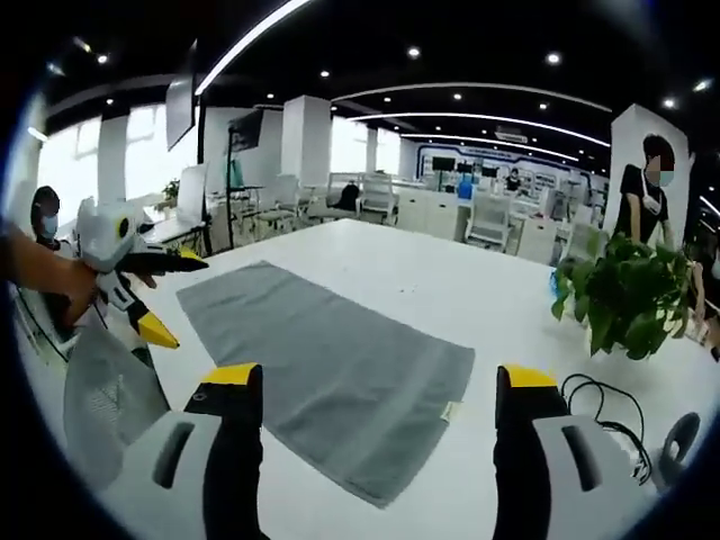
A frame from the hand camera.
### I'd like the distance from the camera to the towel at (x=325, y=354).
around 40.3 cm

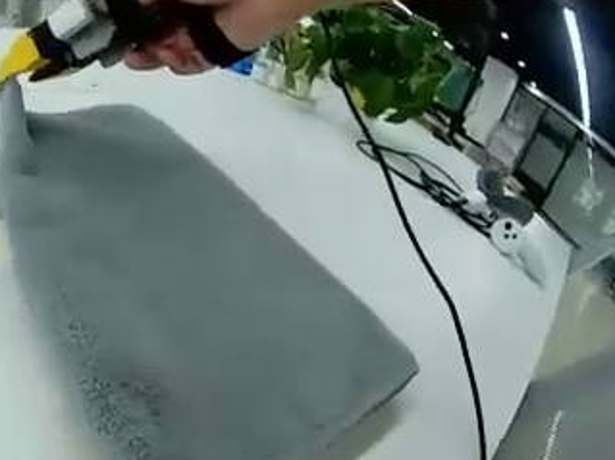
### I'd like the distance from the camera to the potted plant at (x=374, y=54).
around 75.5 cm

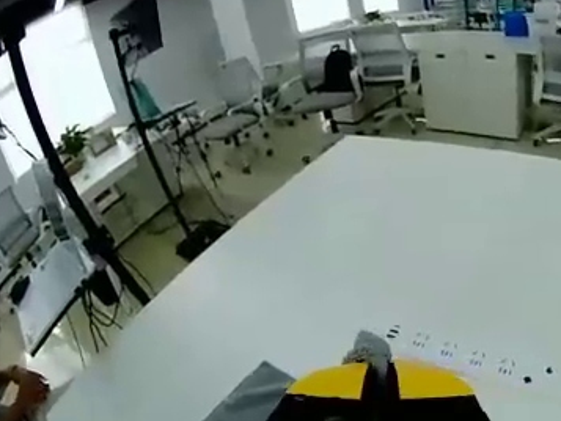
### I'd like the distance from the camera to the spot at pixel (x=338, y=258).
around 60.5 cm

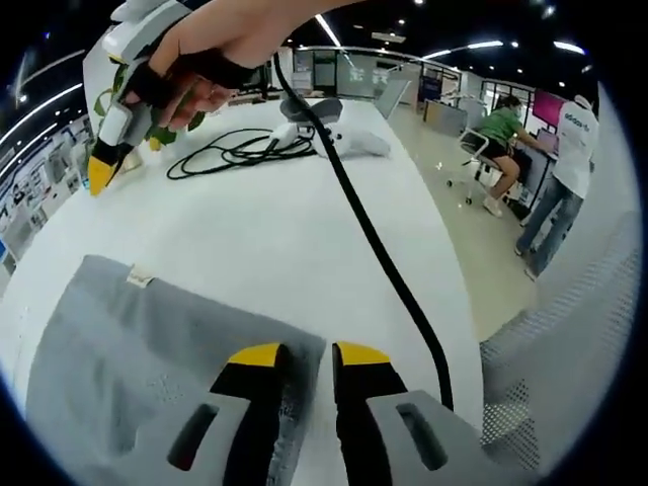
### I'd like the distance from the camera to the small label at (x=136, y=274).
around 16.2 cm

